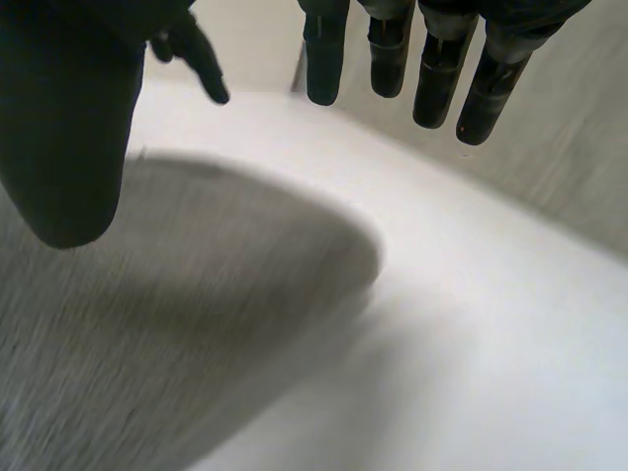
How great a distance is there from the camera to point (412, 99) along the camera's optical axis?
713 millimetres

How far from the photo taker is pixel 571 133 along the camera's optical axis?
1.809ft

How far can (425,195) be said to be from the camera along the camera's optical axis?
0.572 m

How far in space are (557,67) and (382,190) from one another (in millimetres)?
306

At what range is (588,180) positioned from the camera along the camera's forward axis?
54.6cm

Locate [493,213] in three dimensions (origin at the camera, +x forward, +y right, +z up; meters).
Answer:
(0.571, 0.264, 0.033)

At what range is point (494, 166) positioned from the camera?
0.633 m

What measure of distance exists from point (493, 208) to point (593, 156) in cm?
14.4

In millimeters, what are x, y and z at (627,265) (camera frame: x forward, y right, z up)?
(524, 423, -41)

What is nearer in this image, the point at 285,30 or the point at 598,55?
the point at 598,55

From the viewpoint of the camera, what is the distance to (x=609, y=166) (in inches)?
20.77

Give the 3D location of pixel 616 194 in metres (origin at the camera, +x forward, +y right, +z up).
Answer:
(0.528, 0.412, 0.056)

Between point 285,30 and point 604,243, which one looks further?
point 285,30

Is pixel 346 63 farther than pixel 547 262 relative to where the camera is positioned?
Yes

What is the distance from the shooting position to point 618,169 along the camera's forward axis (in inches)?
20.52

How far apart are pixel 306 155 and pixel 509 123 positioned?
0.323 metres

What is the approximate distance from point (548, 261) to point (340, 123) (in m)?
0.453

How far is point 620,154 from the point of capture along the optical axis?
1.696 ft

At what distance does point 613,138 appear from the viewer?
519 mm

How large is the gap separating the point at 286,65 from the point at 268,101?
0.446ft

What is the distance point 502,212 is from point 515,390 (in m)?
0.365
